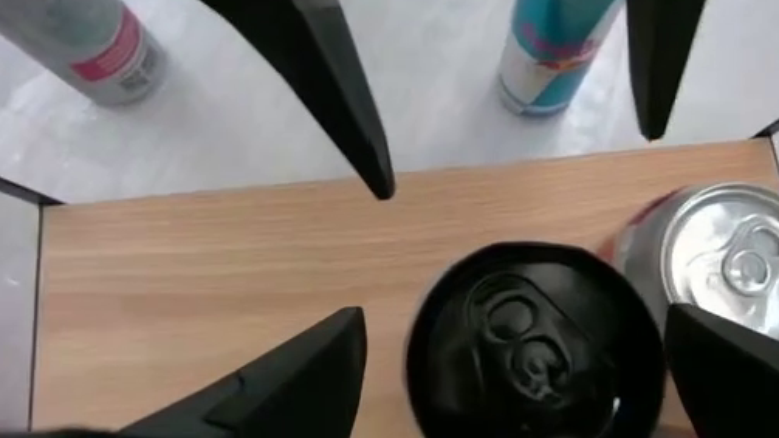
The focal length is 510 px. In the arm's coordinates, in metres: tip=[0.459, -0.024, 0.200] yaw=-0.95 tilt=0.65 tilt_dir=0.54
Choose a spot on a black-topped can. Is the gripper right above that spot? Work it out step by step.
Black-topped can: at (533, 369)
Where the gripper would land: (515, 336)
Offset right in the image: about 0.003 m
Offset up in the image: about -0.007 m
Image right, in the arm's axes = (cos(yaw), sin(yaw)) = (cos(-0.95), sin(-0.95)) = (0.582, -0.813)
Image up, in the arm's axes = (-sin(yaw), cos(yaw)) = (0.813, 0.582)
Move = offset right * image right + offset up * image up = 0.003 * (0.582, -0.813) + (-0.007) * (0.813, 0.582) = (-0.004, -0.007) m
Target = tip + move = (0.459, -0.024) + (-0.004, -0.007) = (0.455, -0.031) m
Distance to move = sqrt((-0.004)^2 + (-0.007)^2) = 0.008 m
Lined up (within 0.02 m)? 0.008 < 0.02, so yes
